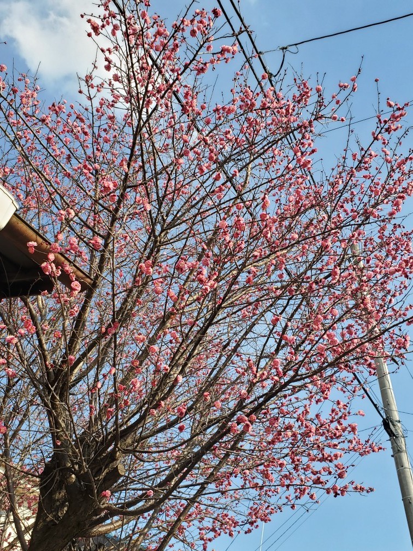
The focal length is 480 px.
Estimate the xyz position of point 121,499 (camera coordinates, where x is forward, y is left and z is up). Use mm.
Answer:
(5961, 1066, -2806)

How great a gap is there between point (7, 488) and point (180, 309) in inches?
125

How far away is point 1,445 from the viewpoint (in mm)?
6070

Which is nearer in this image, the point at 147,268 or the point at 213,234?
the point at 147,268

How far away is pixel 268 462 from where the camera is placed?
5.52 m

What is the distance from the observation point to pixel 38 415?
6.61 metres

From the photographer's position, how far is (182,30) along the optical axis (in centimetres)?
498

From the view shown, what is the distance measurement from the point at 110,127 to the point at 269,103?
2.22 metres

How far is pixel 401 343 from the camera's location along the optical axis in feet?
19.1

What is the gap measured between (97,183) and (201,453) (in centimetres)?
340

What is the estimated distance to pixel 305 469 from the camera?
6.21 m

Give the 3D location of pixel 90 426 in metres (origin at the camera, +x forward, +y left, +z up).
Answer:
(5.34, 1.30, -1.69)

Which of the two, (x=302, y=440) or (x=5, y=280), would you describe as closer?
(x=5, y=280)

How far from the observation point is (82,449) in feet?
17.5

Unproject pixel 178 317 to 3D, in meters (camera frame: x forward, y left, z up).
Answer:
(5.55, 0.33, -0.49)

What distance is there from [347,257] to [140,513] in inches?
143

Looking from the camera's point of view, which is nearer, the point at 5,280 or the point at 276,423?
the point at 5,280

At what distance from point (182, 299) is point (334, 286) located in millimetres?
1837

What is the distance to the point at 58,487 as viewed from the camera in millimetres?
5141

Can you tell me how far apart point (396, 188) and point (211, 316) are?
3278mm

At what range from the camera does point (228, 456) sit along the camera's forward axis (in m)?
6.00
